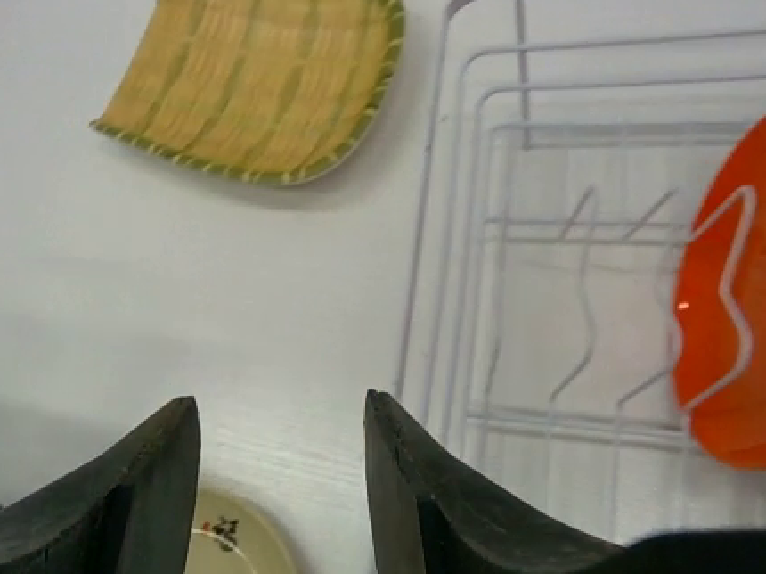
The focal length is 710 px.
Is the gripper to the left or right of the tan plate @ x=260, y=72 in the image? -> Right.
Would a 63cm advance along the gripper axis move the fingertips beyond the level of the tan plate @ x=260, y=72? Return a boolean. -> True
